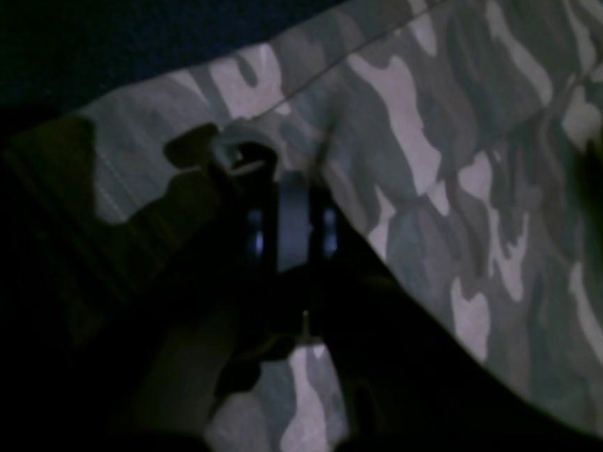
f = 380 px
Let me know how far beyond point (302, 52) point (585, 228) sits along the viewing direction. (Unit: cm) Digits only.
4.4
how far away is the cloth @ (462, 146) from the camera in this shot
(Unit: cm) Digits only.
15.2
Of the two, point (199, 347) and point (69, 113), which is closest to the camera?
point (199, 347)
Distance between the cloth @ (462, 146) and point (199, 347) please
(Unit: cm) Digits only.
12.9
